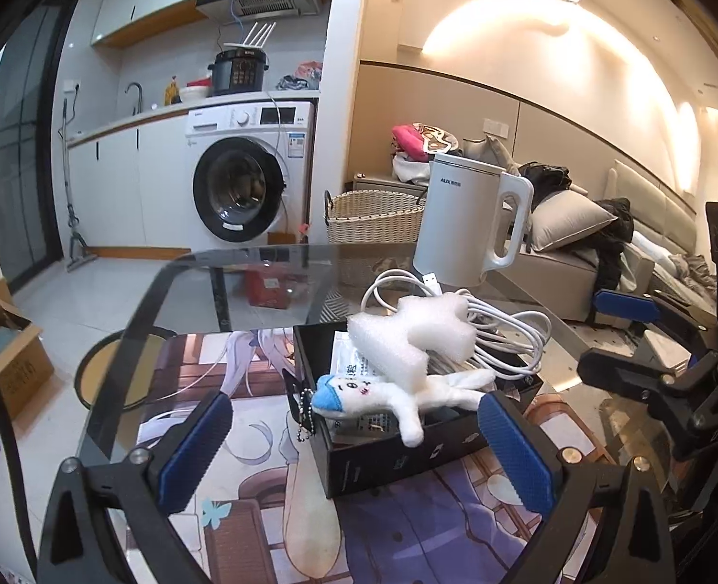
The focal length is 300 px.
what's the real distance the spot at [455, 533] to the open black box at [406, 462]
Tell me briefly. -> Best guess: 7.2 centimeters.
Let me know the depth of the spot at [222, 210]. Tell me briefly. -> Somewhere near 124.1 centimeters.
The wicker basket at [371, 218] and the small white plush doll at [385, 399]: distance? Answer in a sentence. -> It comes to 91.3 centimeters.
At what distance from the camera does the white electric kettle at [467, 218] appear? Answer in a sentence. -> The white electric kettle at [467, 218] sits about 45.4 centimeters away.
depth of the spot at [528, 268]
Answer in a sentence. -> It's roughly 112.9 centimeters from the lens.
Find the distance between the wicker basket at [371, 218] and the camera. Answer in a sentence. -> It's roughly 101.6 centimeters from the lens.
what depth is the washing machine at [243, 180] at
Tell me briefly. -> Depth: 128.4 centimeters.
